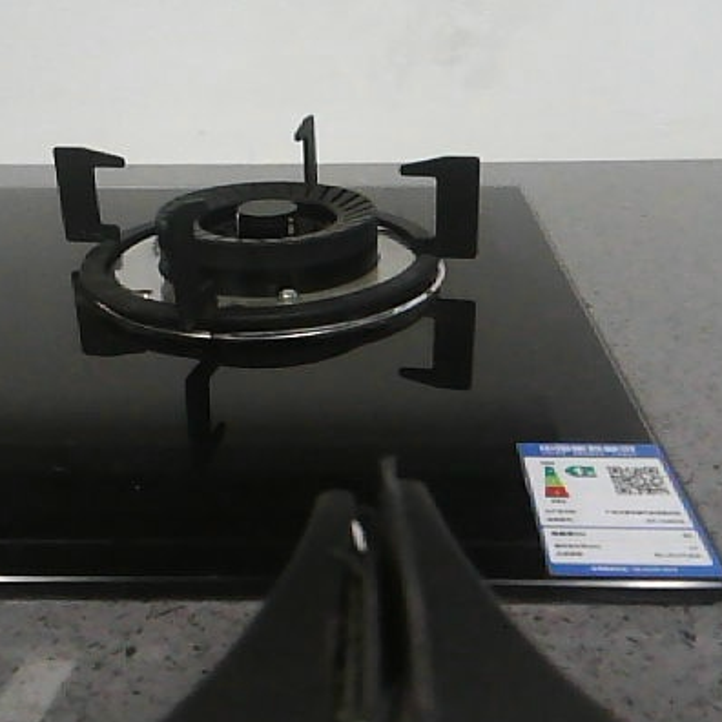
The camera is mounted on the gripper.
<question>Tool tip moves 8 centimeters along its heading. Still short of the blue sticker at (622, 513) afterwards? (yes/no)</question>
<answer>yes</answer>
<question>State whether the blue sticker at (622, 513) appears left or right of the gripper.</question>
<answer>right</answer>
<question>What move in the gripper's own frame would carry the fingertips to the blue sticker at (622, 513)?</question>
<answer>7.3 centimeters right / 7.6 centimeters down / 12.8 centimeters forward</answer>
